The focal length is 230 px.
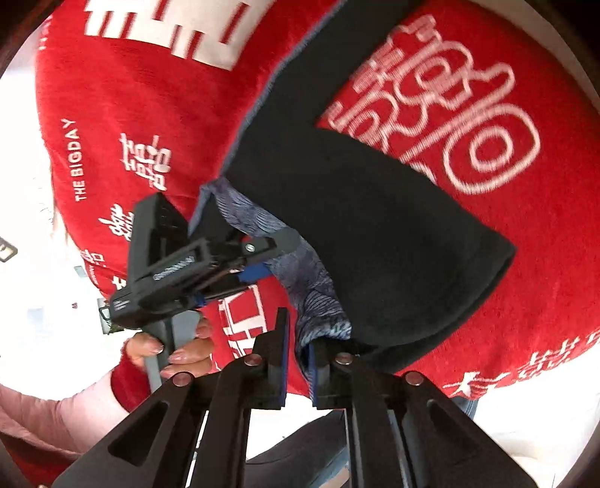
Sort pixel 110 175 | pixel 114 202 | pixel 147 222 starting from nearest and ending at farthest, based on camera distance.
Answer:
pixel 147 222
pixel 110 175
pixel 114 202

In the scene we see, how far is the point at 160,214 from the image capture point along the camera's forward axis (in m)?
0.175

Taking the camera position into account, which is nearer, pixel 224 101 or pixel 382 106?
pixel 382 106

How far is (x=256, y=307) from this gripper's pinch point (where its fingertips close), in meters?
0.198

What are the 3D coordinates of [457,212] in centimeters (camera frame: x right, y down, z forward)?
(9.7, -2.6, 11.2)

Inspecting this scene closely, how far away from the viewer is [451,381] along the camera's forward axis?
0.430ft

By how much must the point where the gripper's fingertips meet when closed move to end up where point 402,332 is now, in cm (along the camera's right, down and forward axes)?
(6.9, 1.3, 0.4)

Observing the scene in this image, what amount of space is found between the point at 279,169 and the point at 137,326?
216 millimetres

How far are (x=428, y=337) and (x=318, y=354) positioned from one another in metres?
0.086

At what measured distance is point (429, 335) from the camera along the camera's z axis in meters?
0.124

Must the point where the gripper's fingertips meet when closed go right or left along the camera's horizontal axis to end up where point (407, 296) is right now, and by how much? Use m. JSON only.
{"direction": "right", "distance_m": 0.071}

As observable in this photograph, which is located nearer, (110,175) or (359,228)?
(359,228)

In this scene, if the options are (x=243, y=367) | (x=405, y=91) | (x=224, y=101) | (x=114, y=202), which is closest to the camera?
(x=243, y=367)

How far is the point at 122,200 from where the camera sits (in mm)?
521

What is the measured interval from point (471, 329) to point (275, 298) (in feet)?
0.699

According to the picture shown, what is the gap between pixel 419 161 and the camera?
0.129 metres

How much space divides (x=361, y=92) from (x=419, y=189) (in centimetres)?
10.6

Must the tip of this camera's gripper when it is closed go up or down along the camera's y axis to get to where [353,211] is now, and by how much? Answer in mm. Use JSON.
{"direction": "up", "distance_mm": 71}

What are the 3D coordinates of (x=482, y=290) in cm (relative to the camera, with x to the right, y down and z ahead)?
(10.7, 2.0, 9.8)

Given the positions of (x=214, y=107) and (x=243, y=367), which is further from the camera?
(x=214, y=107)

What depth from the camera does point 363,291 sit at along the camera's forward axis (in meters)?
0.159

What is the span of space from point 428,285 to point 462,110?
0.119 meters

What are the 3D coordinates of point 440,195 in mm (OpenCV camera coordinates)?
(90, -38, 120)

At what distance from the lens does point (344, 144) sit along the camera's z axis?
18.0 centimetres

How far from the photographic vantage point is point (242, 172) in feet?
1.087

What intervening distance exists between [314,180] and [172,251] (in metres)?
0.146

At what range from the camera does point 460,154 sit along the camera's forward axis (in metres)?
0.105
